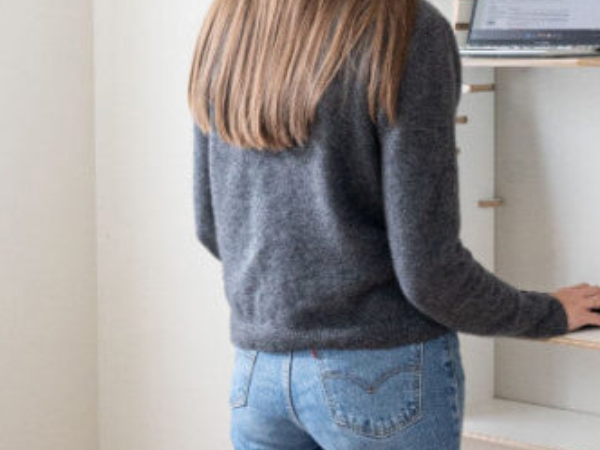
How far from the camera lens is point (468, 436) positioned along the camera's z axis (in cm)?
231

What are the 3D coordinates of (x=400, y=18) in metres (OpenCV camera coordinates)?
(0.12, -0.24, 1.70)

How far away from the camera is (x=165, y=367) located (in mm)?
3079

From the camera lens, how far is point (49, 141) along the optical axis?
10.1 ft

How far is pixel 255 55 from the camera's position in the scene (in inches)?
68.8

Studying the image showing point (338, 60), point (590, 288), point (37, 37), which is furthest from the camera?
point (37, 37)

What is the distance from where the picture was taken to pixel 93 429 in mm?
3218

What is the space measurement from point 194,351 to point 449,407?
1264 mm

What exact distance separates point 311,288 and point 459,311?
0.60 feet

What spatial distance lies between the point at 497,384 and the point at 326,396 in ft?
2.79

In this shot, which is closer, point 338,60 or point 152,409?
point 338,60

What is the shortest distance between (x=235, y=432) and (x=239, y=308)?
0.18 meters

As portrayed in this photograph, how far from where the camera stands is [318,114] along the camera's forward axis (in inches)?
67.0

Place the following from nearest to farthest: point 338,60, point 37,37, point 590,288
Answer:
1. point 338,60
2. point 590,288
3. point 37,37

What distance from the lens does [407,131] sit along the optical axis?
169cm

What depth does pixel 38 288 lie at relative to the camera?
3080 mm

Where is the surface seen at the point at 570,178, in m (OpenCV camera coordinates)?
(0.45, -0.08, 2.42)

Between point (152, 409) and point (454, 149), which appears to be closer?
point (454, 149)

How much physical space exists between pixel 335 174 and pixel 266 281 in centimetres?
16

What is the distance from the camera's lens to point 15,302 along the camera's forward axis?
3.04 metres

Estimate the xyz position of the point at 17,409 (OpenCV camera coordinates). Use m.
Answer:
(-0.58, 0.38, 3.06)

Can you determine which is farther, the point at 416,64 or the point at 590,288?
the point at 590,288

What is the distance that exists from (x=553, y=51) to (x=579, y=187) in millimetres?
279
